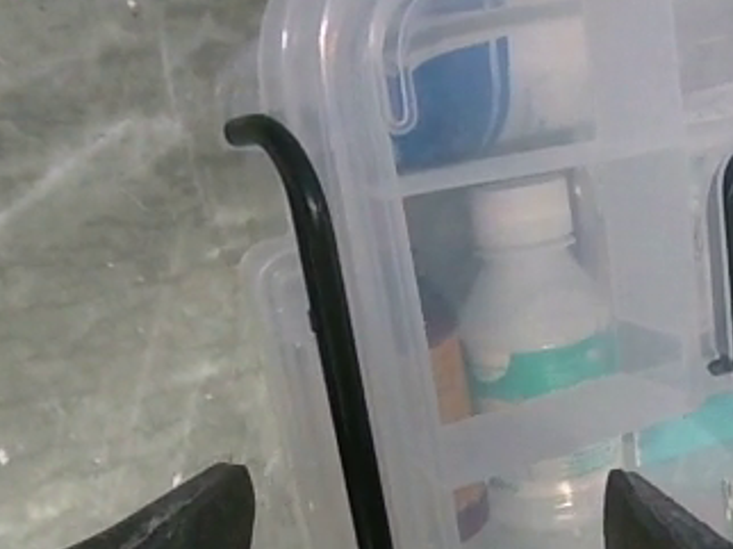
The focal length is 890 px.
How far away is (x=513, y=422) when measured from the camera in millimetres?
151

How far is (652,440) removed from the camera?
0.520 feet

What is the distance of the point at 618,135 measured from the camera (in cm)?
14.7

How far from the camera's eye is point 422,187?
0.460ft

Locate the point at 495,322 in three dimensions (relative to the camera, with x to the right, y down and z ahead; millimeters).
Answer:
(22, 8, 148)

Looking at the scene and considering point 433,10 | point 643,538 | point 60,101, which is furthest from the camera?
point 60,101

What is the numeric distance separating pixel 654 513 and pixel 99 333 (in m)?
0.180

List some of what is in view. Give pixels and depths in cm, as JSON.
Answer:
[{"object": "black side latch", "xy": [356, 470], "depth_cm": 14.2}]

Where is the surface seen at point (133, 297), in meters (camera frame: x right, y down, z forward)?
(-0.064, 0.007, 0.255)

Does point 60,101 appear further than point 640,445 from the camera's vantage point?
Yes

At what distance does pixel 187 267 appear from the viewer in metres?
0.259

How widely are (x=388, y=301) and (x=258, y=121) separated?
0.109 ft

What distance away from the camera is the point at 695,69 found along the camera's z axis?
149 millimetres

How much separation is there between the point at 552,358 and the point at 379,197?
41mm

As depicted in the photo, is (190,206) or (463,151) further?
(190,206)

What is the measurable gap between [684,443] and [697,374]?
0.014 metres

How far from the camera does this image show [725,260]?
0.154 metres

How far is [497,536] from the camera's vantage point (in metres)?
0.154
